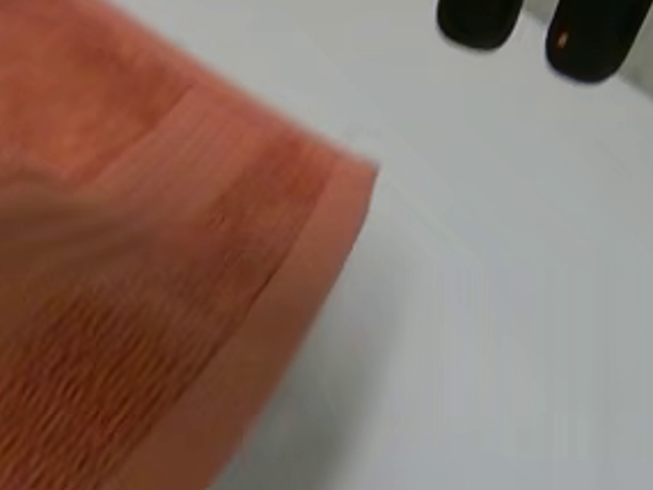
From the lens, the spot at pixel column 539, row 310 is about 346 mm away.
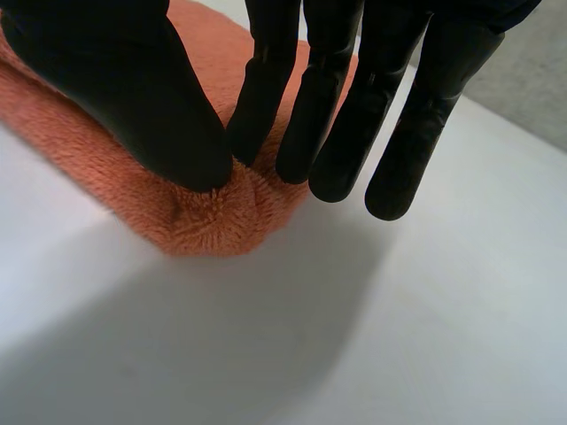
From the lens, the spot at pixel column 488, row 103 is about 568 mm away.
